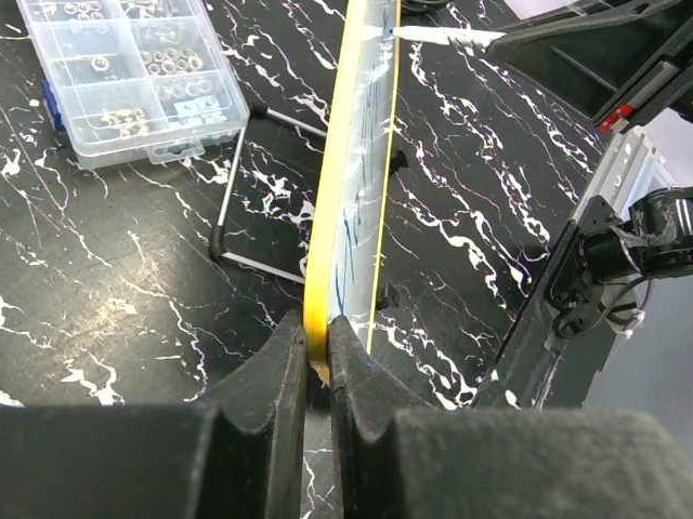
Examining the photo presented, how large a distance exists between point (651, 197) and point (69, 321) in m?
0.554

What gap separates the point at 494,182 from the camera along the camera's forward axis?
1.833ft

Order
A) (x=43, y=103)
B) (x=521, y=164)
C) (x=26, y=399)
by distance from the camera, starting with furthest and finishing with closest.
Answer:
(x=521, y=164), (x=43, y=103), (x=26, y=399)

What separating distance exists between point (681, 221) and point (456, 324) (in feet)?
0.812

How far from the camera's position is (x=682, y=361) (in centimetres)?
64.5

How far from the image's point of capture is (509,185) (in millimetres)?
571

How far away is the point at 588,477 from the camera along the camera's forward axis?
0.129ft

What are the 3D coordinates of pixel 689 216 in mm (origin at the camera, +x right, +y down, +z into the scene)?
(340, -42, 477)

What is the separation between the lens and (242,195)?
1.307ft

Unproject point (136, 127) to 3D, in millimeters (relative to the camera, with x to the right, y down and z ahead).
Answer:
(-149, -94, 324)

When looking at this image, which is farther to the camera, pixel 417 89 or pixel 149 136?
pixel 417 89

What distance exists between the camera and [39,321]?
0.302m

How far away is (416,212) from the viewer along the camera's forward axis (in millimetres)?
488

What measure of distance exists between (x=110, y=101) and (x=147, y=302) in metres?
0.145

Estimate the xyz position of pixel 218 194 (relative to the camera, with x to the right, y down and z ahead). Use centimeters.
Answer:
(-10.8, -5.5, 38.9)

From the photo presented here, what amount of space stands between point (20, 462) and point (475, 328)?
477 mm

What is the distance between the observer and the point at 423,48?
566 millimetres

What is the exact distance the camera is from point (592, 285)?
56.9cm

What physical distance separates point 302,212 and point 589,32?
24.9cm

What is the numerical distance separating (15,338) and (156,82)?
0.203 m

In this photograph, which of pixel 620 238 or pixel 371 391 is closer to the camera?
pixel 371 391

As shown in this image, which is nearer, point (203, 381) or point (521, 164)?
point (203, 381)

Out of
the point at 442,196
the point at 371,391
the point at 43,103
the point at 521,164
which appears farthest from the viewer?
the point at 521,164
